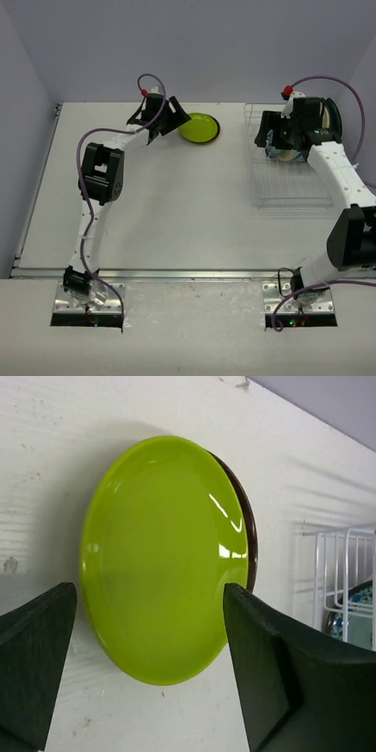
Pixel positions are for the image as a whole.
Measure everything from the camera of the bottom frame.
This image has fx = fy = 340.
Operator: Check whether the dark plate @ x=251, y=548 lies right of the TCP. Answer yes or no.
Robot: Yes.
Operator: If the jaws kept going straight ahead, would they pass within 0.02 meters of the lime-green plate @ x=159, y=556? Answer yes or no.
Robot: No.
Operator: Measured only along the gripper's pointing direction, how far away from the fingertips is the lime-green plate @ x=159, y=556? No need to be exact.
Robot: Around 0.05 meters to go.
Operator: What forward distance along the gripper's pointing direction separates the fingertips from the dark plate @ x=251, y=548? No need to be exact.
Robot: Something like 0.09 meters.
